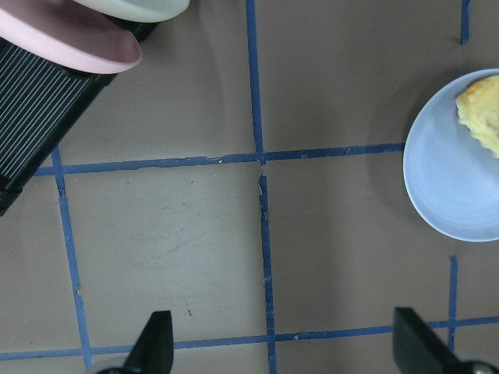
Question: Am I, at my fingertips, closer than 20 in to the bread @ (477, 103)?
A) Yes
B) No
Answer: A

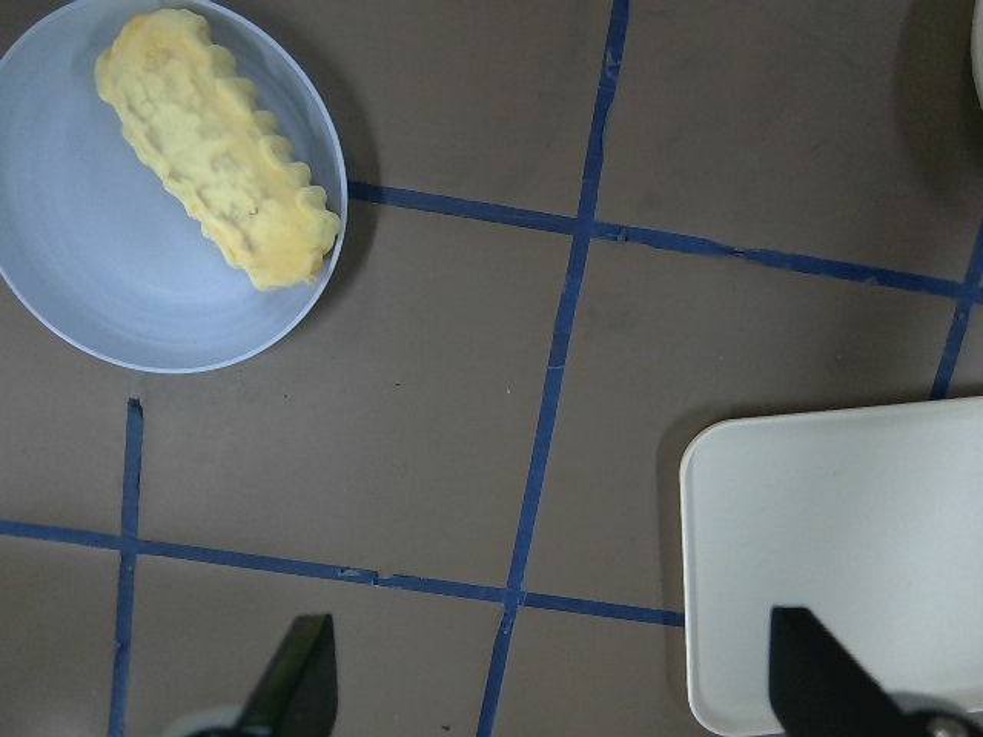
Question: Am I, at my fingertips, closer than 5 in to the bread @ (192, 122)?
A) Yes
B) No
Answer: B

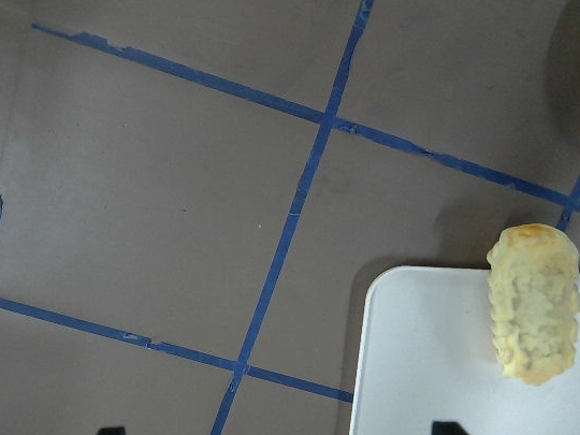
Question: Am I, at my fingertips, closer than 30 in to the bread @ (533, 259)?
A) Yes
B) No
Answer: A

